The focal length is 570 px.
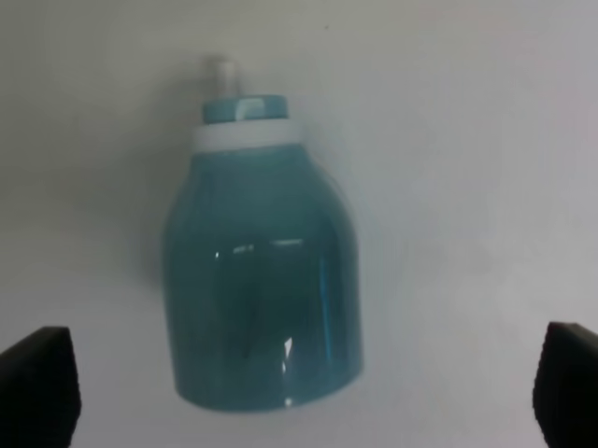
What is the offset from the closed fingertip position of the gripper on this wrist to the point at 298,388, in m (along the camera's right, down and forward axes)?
(-0.003, 0.014, 0.033)

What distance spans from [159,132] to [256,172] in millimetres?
92

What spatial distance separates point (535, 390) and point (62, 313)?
188mm

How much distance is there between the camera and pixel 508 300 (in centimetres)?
23.8

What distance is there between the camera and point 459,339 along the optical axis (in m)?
0.240

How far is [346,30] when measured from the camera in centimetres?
22.8

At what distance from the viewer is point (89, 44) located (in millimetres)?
228

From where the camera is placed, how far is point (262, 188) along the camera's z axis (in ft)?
0.503

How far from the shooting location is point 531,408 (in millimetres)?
243

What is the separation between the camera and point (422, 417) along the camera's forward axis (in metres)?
0.243

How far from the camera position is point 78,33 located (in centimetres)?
22.8

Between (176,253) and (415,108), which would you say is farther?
(415,108)

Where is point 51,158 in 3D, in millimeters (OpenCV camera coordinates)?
(-101, -27, 232)

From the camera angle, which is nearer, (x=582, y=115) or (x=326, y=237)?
(x=326, y=237)

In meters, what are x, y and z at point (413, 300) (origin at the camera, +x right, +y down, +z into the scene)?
(0.047, 0.031, 0.238)

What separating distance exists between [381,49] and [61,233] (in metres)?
0.150

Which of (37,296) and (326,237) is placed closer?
(326,237)

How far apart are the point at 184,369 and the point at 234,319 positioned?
0.86 inches

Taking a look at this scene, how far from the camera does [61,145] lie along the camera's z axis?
23.2 centimetres

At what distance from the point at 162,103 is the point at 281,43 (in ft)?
0.176

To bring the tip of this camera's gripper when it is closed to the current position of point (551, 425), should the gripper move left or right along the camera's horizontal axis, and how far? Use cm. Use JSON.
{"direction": "right", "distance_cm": 4.9}

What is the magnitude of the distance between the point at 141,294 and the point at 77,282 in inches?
1.05

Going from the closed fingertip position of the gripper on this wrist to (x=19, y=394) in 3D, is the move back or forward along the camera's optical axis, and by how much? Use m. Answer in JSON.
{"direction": "back", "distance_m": 0.025}

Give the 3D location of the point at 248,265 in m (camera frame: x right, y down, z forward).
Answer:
(-0.014, 0.011, 0.148)

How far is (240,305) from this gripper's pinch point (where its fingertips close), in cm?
3.5
